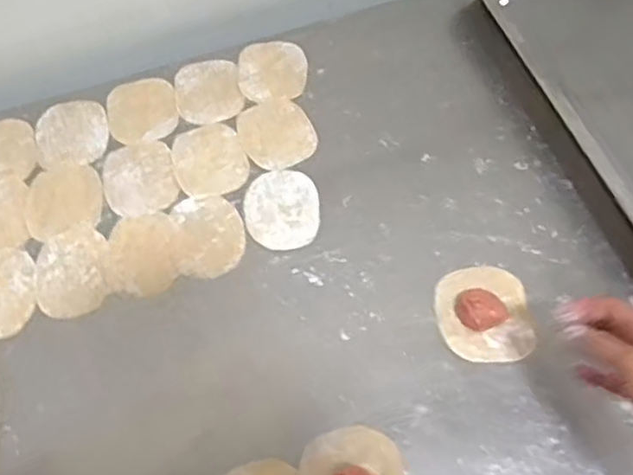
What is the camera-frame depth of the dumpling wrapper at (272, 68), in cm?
72.5
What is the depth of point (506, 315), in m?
0.55
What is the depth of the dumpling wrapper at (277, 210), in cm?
63.0
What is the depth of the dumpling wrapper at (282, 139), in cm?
67.8
